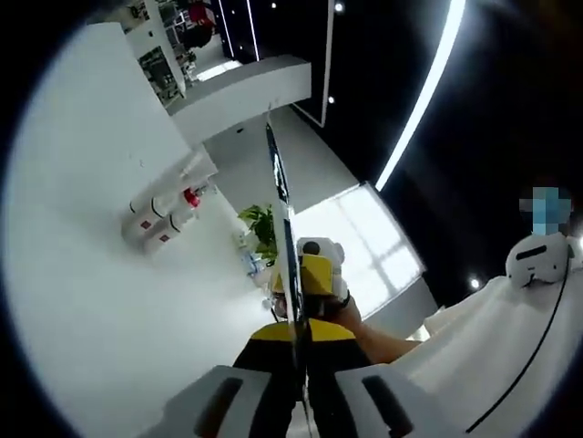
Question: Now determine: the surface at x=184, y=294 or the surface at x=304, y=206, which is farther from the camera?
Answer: The surface at x=304, y=206

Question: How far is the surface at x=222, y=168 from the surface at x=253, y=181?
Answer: Approx. 0.64m

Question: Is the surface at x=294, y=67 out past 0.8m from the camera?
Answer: Yes

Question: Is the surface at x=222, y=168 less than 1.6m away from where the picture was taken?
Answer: No

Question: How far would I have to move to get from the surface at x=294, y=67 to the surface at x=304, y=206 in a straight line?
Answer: Approx. 2.15m

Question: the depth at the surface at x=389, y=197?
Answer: Approx. 2.89m

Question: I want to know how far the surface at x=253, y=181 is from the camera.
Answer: Approx. 2.91m

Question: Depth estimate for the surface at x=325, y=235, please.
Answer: Approx. 2.74m

